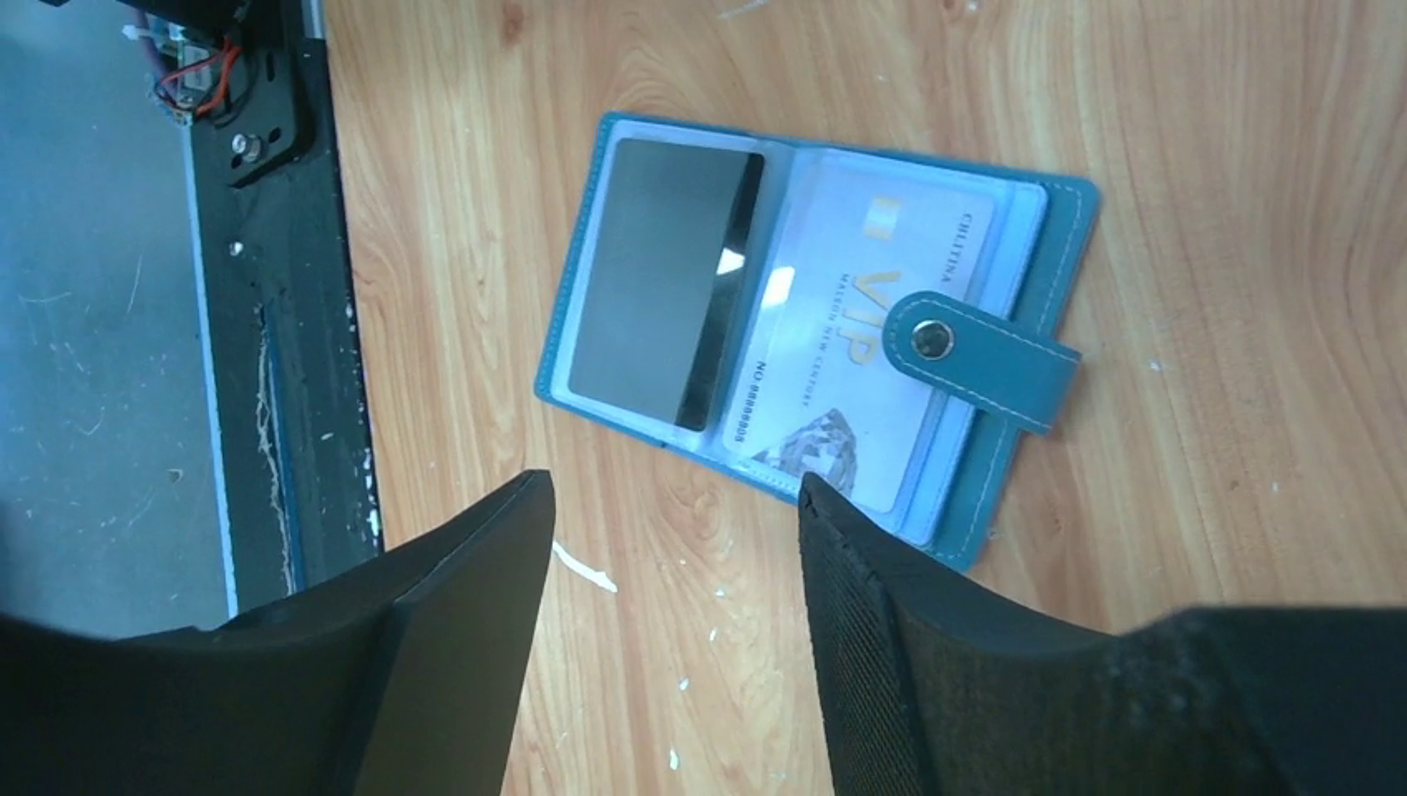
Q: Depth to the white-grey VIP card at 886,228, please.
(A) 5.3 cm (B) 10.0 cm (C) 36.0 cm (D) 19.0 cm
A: D
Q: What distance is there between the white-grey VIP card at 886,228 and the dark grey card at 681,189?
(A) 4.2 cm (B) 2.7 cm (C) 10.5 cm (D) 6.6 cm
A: D
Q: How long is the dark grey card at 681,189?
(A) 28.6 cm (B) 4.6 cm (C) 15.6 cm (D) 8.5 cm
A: D
